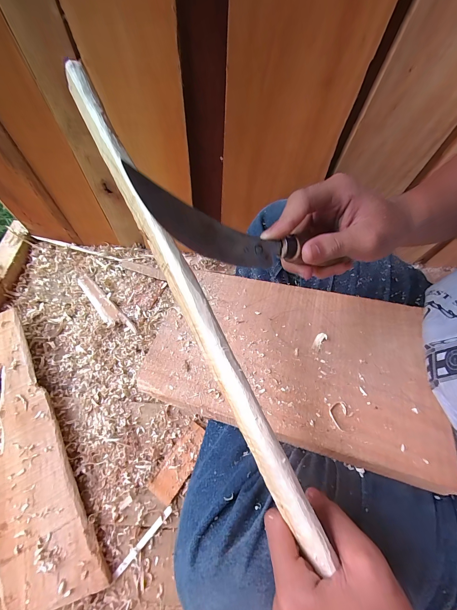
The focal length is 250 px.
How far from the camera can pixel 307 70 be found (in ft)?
0.993

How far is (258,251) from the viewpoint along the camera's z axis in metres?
0.175

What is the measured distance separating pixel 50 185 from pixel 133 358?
1.116 ft

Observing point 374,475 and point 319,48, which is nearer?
point 374,475

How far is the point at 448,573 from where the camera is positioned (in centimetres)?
23.3

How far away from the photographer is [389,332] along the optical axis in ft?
1.021

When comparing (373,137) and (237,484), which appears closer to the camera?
(237,484)

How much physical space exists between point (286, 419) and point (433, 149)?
17.26 inches

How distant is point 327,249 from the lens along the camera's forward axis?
189mm

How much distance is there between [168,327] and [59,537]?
0.340 m

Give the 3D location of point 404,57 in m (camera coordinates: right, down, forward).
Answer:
(0.194, -0.273, 0.286)

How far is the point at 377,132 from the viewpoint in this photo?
0.358 metres

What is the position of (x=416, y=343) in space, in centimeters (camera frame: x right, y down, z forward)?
(21.9, 4.5, 29.7)

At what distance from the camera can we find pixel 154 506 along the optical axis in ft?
1.282

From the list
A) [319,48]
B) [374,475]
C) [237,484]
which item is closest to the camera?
[237,484]

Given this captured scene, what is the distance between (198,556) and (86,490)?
298mm

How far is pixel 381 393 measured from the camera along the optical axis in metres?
0.264

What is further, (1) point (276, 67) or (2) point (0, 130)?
(2) point (0, 130)

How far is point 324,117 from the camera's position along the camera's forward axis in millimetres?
338

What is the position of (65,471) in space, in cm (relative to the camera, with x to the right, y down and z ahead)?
(-25.2, 25.8, 38.5)

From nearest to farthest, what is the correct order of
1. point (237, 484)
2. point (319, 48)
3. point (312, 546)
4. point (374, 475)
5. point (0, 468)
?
point (312, 546), point (237, 484), point (374, 475), point (319, 48), point (0, 468)

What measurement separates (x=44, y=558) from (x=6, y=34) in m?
0.639

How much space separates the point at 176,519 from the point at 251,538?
26.2cm
